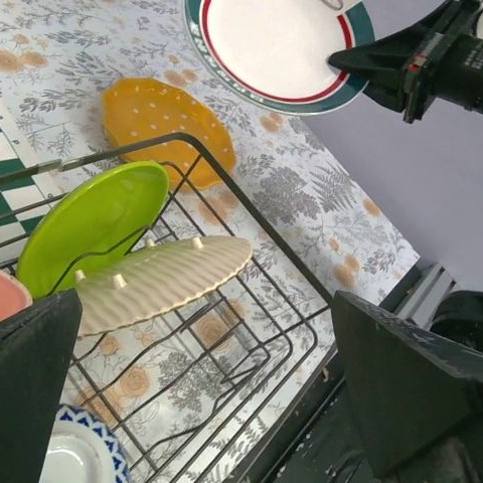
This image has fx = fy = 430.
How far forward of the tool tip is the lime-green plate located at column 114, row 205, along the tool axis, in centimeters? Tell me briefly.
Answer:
Still 16.0 centimeters.
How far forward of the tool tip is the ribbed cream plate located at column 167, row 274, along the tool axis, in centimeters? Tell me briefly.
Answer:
Still 9.0 centimeters.
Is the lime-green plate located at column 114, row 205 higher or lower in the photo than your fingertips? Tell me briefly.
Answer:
In the photo, the lime-green plate located at column 114, row 205 appears higher than the fingertips.
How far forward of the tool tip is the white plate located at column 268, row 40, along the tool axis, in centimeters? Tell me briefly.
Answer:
Still 35.6 centimeters.
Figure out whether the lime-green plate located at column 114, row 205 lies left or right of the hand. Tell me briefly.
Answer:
Easy: left.
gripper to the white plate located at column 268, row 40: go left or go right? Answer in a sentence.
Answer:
The answer is right.
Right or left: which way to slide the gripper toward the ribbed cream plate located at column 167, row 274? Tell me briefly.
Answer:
Confirmed: left.
